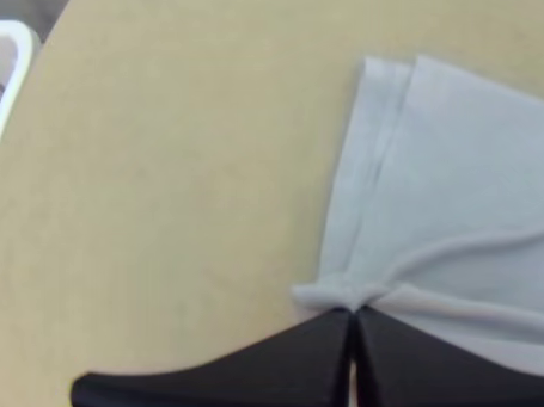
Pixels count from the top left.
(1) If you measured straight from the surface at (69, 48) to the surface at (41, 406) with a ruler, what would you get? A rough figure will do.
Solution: Around 247 mm.
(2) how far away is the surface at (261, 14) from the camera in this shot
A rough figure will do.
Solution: Looks like 266 mm.
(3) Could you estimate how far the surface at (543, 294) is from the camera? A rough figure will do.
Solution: 211 mm or so.
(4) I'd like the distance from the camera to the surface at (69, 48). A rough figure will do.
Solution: Estimated at 270 mm.
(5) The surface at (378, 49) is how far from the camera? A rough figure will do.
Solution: Close to 255 mm.
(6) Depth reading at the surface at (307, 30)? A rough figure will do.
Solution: The surface at (307, 30) sits about 261 mm away.
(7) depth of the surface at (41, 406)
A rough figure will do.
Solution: Approximately 212 mm.
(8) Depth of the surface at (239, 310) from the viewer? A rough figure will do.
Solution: Somewhere near 220 mm.
